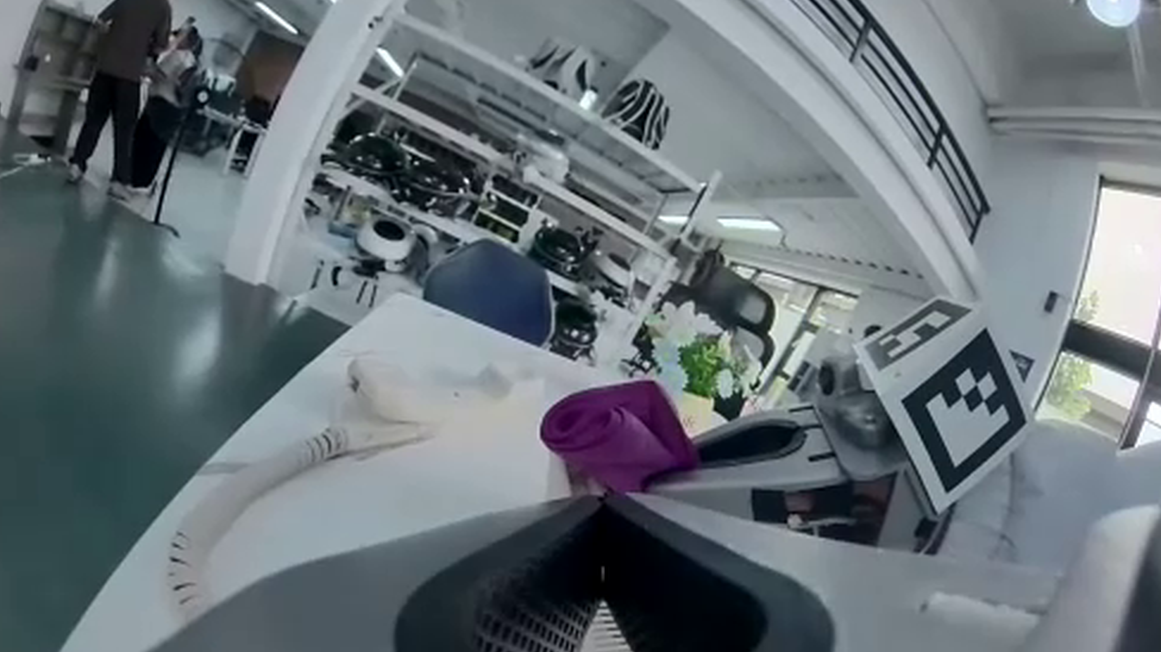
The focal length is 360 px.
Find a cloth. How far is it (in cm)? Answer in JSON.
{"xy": [612, 436], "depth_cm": 18.6}
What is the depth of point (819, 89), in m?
1.784
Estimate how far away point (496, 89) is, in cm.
195.2
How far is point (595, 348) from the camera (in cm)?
220.1
